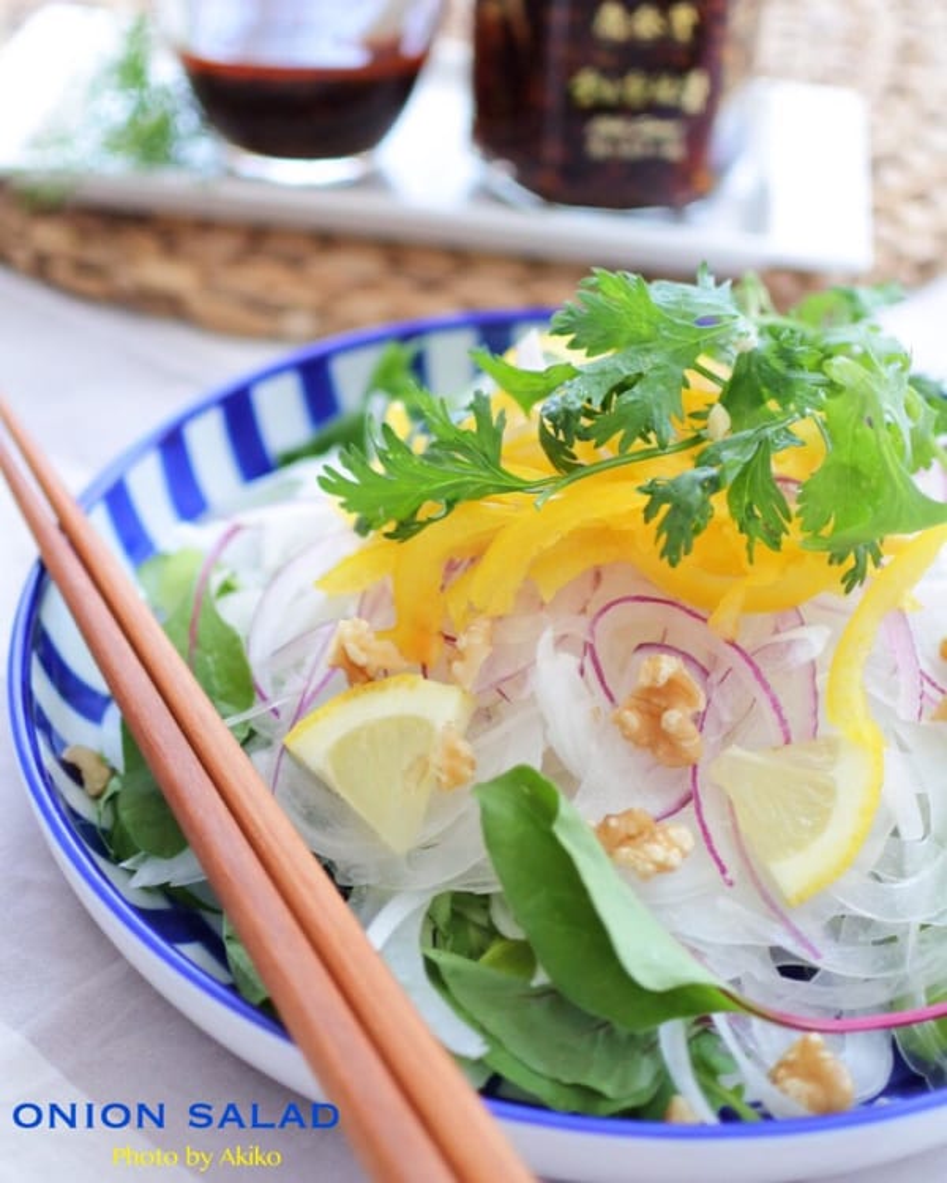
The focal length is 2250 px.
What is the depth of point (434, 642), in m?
0.52
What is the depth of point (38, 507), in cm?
57.3
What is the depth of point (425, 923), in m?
0.49
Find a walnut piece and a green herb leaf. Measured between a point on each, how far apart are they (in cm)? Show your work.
Walnut piece: at (663, 712), depth ≈ 49.0 cm
Green herb leaf: at (654, 421), depth ≈ 50.1 cm
Difference across the image ≈ 6.4 cm
Depth difference = 50.1 - 49.0 = 1.1 cm
Straight-line distance = sqrt(difference across the image^2 + depth difference^2) = sqrt(6.4^2 + 1.1^2) = 6.5 cm
